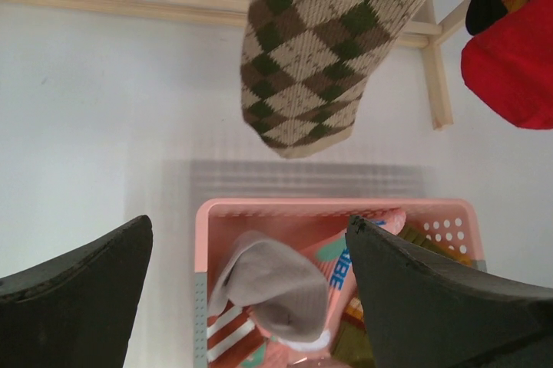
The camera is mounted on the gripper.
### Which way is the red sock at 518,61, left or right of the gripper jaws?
Right!

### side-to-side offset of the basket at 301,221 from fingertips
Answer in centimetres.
Just about 6.1 cm to the right.

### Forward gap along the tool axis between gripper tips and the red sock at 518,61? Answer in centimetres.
Still 10.7 cm.

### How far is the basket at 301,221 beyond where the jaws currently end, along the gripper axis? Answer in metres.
The basket at 301,221 is 0.136 m ahead.

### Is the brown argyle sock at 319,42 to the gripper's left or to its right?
Looks like right.

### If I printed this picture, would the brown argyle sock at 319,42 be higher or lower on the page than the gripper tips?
In the picture, the brown argyle sock at 319,42 appears higher than the gripper tips.

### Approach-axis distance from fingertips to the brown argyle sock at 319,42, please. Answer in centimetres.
Roughly 6.4 cm.

